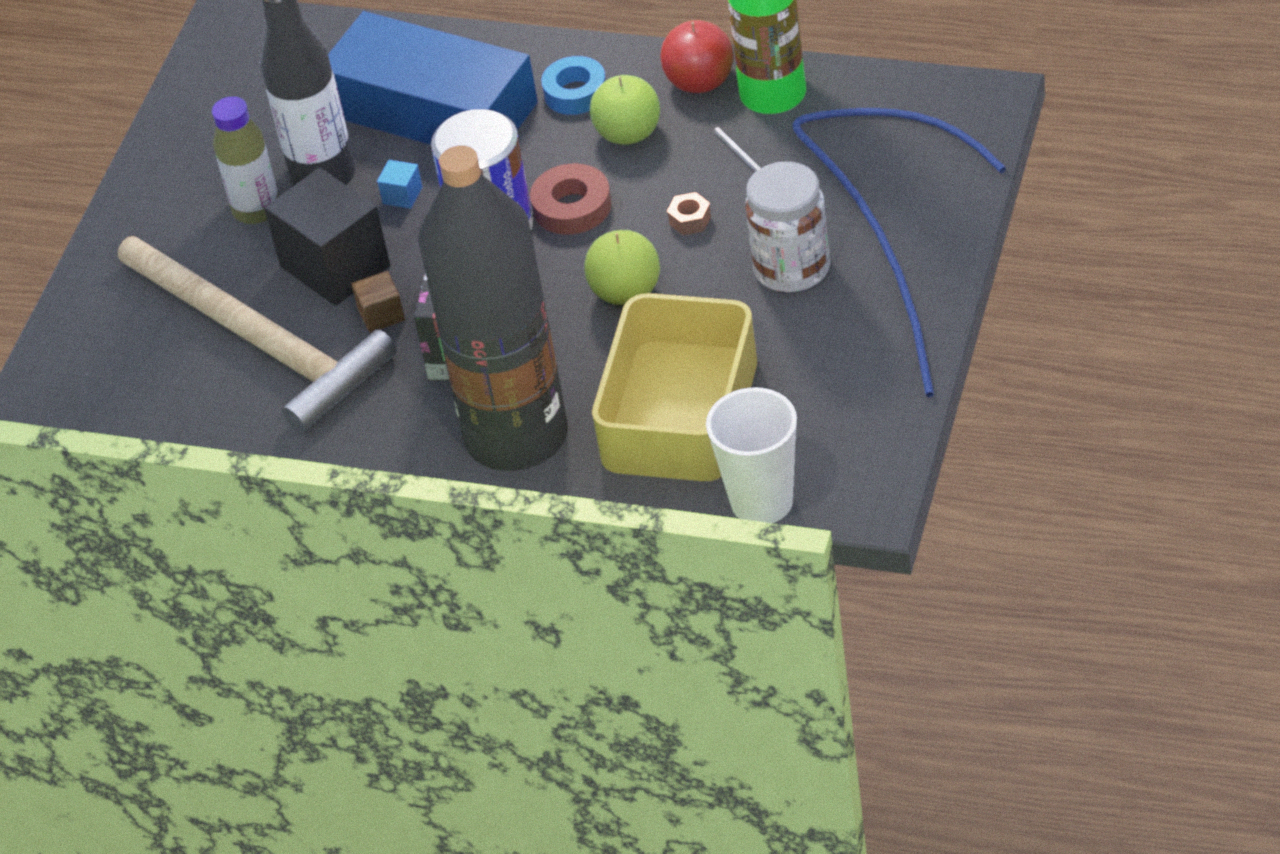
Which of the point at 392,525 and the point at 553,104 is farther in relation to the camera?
the point at 553,104

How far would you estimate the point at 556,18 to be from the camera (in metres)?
4.456

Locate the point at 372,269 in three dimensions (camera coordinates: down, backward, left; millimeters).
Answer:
(-137, -2954, 232)

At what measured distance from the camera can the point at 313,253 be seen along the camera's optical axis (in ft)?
9.548

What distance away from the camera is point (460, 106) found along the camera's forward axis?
301.3cm

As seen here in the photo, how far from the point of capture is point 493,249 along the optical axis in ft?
8.591

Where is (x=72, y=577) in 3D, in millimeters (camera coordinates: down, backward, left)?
(114, -2583, 431)

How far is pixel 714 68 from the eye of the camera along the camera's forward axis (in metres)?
3.038

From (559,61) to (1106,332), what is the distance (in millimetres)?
1089

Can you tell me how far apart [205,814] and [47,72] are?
1.931m

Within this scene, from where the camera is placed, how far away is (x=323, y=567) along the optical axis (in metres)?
2.486

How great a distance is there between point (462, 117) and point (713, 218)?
236 mm

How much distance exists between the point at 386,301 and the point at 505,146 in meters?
0.166

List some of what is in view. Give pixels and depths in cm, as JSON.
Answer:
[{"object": "nut", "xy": [686, 207], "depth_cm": 296.8}, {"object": "bottle", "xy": [491, 318], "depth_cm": 266.0}]

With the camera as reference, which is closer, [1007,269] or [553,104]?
[553,104]

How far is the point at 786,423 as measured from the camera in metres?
2.690

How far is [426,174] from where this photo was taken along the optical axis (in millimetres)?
3045

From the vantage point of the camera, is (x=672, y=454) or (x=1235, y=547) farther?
(x=1235, y=547)
